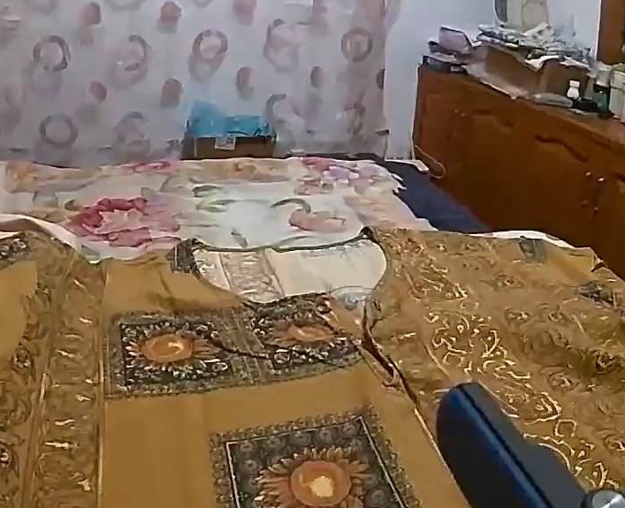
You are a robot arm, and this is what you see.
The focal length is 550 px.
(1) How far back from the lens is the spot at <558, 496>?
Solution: about 0.074 m
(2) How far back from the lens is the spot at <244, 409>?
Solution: about 0.315 m
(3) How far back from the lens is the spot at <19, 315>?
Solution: about 0.307 m
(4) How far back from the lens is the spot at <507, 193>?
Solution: about 1.914 m
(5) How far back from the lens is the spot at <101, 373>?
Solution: about 0.321 m
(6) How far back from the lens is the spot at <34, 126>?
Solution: about 1.910 m
